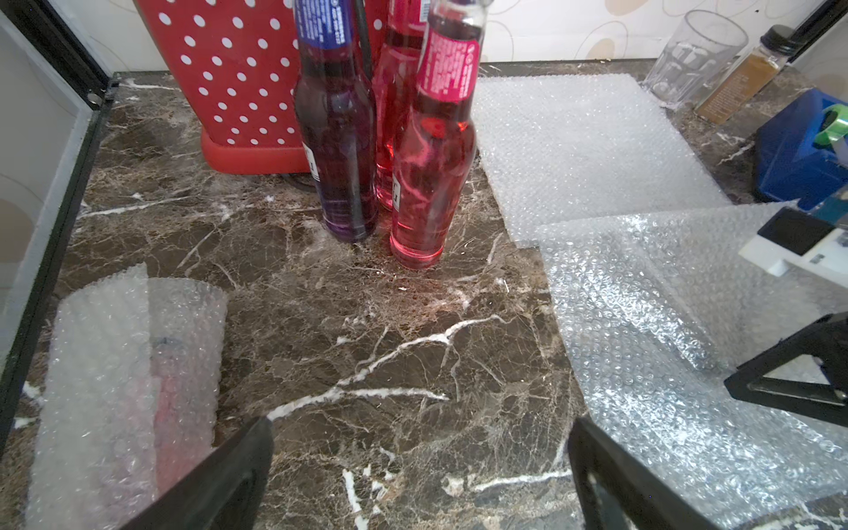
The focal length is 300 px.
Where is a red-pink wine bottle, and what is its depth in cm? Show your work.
Pixel: (434, 157)
Edges: (406, 123), (475, 140)
Span in the image = √((475 - 406)² + (140 - 123)²) = 71 px
Physical span ≈ 4.3 cm
Depth = focal length · physical span / span in the image = 300 · 4.3 / 71 = 18.2 cm
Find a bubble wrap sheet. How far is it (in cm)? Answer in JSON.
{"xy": [134, 369], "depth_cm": 17.8}
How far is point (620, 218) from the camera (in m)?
0.345
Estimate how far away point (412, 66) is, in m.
0.198
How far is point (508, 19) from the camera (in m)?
0.450
